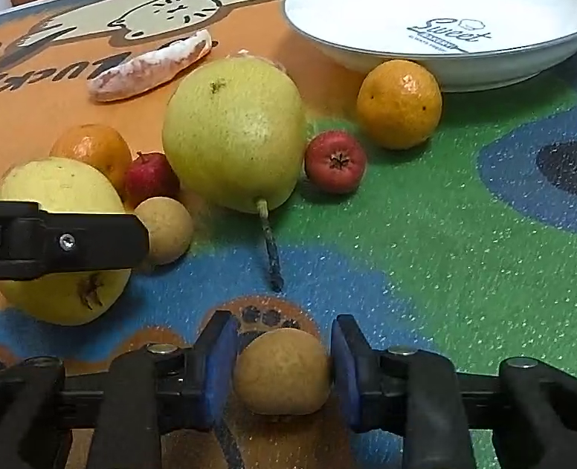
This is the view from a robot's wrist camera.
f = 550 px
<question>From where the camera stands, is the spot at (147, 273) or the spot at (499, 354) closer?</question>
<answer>Of the spot at (147, 273) and the spot at (499, 354), nearest the camera position is the spot at (499, 354).</answer>
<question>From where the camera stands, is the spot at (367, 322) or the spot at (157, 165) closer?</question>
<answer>Of the spot at (367, 322) and the spot at (157, 165), nearest the camera position is the spot at (367, 322).</answer>
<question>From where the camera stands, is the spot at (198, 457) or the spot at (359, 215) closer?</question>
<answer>Of the spot at (198, 457) and the spot at (359, 215), nearest the camera position is the spot at (198, 457).</answer>
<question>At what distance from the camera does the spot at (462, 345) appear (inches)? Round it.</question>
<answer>The image puts the spot at (462, 345) at a depth of 7 in.</answer>
